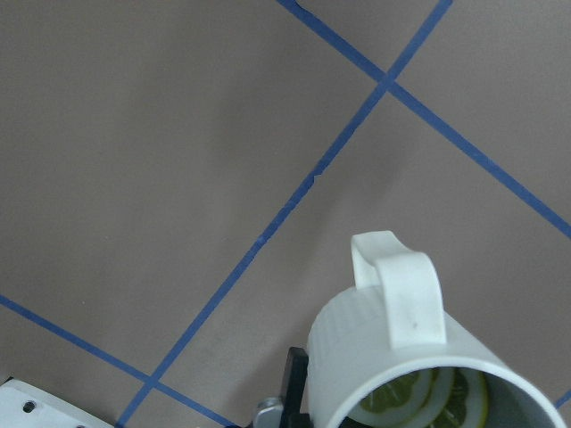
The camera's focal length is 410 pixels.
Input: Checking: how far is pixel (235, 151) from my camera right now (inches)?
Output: ~14.8 in
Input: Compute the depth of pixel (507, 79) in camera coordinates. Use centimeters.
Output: ~35.9 cm
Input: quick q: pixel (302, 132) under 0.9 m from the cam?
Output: yep
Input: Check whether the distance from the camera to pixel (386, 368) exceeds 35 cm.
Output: nope
